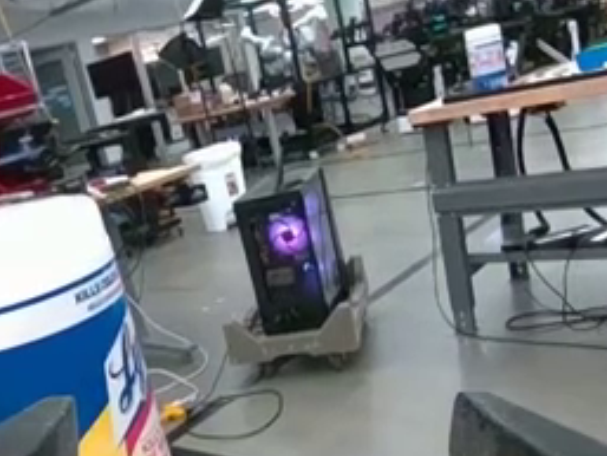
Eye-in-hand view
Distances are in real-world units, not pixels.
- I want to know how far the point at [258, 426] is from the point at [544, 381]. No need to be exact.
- Approximately 86cm.
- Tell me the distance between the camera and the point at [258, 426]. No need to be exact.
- Approximately 235cm.
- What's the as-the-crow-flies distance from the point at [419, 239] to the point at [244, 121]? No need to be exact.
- Approximately 149cm.
